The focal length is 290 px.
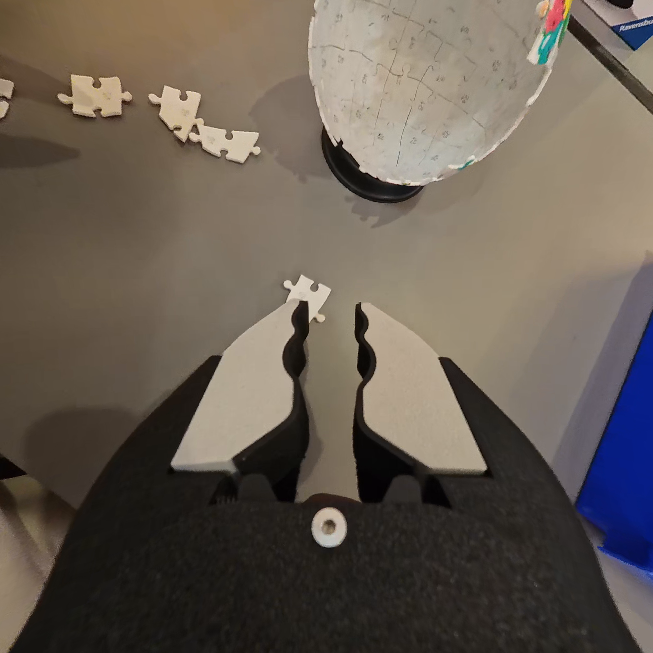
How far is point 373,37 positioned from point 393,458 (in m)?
0.264

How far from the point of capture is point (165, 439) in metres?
0.067

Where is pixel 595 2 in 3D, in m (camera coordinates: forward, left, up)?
(0.305, -0.288, 0.348)

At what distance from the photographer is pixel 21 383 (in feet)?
0.521

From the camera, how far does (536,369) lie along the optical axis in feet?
0.735

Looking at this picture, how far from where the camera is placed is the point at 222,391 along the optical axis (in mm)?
80

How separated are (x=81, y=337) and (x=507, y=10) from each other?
0.312 metres

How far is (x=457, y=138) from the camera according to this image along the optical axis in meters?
0.208

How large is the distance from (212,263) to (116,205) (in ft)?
0.218

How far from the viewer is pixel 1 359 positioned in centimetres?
15.9

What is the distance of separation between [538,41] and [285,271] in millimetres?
162

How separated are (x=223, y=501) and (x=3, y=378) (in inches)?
7.07

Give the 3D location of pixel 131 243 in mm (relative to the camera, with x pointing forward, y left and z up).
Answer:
(182, 121, 51)

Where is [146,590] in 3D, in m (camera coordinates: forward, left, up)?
(0.042, 0.026, -0.038)

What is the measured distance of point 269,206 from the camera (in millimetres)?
203

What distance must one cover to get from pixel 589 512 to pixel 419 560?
24.9 centimetres

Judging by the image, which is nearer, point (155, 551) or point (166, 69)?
point (155, 551)

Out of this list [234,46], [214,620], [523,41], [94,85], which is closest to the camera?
[214,620]

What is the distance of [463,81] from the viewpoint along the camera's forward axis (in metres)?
0.203

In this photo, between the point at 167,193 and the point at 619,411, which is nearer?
the point at 167,193

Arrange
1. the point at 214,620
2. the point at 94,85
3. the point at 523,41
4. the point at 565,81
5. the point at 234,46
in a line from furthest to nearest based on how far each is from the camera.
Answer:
the point at 565,81 > the point at 234,46 > the point at 94,85 > the point at 523,41 > the point at 214,620

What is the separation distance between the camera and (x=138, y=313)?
176mm

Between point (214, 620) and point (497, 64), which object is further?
point (497, 64)
